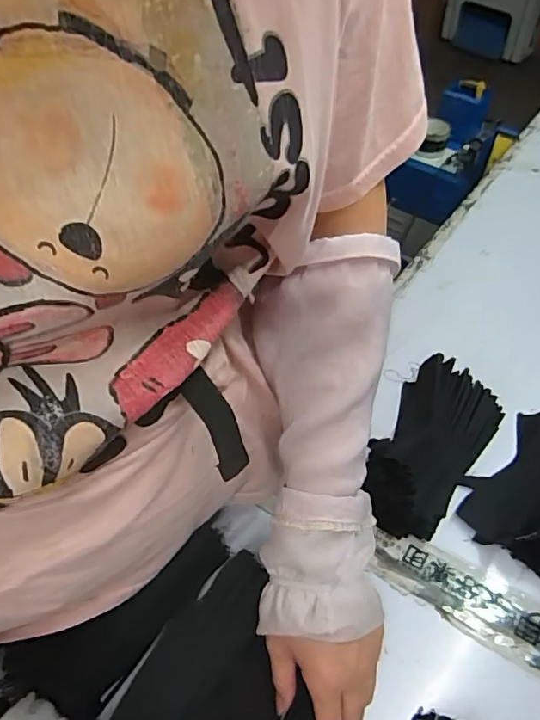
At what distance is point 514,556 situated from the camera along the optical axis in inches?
19.66

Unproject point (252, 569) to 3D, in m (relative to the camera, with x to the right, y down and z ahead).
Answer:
(-0.015, 0.189, 0.449)

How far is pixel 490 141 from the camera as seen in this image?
1.257 m

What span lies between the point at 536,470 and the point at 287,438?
31.5cm

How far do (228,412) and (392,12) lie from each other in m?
0.246

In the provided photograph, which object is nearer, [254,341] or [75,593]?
[75,593]

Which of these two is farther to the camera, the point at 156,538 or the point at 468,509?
the point at 468,509

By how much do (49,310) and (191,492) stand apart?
19.9 centimetres

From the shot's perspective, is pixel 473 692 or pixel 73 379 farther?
pixel 473 692

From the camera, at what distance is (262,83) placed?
23.0 cm

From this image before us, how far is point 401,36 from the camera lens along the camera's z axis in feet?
1.072

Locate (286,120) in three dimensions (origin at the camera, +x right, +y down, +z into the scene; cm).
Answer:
(0.9, -9.8, 23.8)

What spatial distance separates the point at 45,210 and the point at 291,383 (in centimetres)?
22.5

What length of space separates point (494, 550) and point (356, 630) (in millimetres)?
224

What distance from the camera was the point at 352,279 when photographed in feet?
1.189

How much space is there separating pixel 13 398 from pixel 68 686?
12.24 inches

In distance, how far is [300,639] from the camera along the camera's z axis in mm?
371

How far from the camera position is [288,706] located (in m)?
0.397

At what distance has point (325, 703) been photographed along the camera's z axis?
1.178 feet

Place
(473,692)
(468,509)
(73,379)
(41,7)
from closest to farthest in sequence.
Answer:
(41,7) < (73,379) < (473,692) < (468,509)

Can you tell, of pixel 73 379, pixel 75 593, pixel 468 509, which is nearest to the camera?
pixel 73 379

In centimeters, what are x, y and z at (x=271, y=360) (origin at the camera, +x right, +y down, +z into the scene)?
(0.3, 0.4, 42.7)

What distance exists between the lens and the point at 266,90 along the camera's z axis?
0.231m
